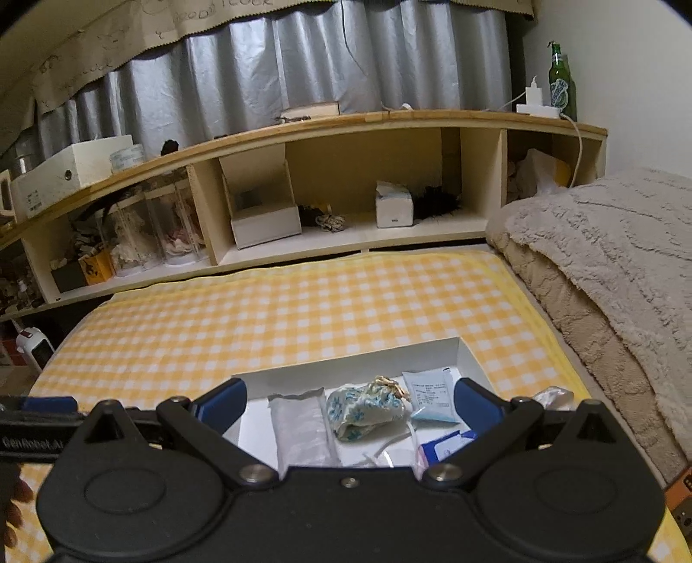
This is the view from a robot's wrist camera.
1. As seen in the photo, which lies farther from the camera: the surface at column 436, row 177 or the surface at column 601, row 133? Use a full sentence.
Of the surface at column 436, row 177 and the surface at column 601, row 133, the one farther from the camera is the surface at column 436, row 177.
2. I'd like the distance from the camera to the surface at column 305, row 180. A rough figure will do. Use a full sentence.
Seen from the camera, the surface at column 305, row 180 lies at a depth of 864 millimetres.
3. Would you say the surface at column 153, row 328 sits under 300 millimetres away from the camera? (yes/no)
no
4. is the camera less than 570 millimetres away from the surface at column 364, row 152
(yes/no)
no
